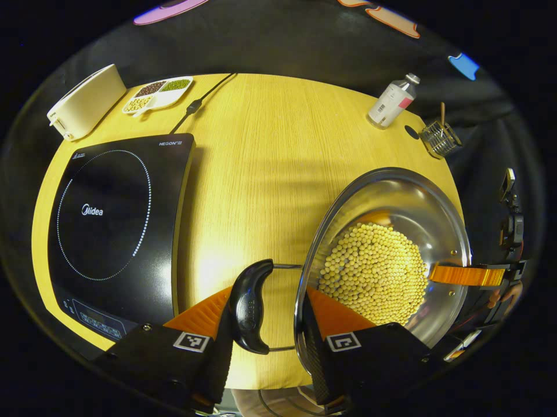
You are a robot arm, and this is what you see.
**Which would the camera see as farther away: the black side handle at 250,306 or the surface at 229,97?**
surface at 229,97

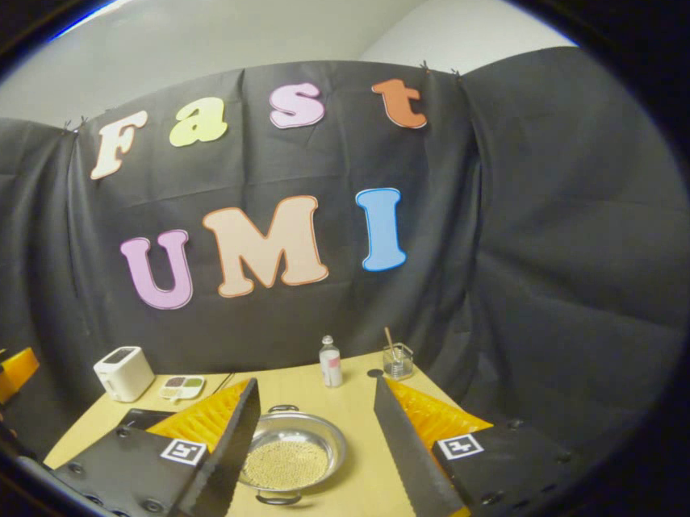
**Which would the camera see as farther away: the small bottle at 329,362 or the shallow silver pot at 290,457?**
small bottle

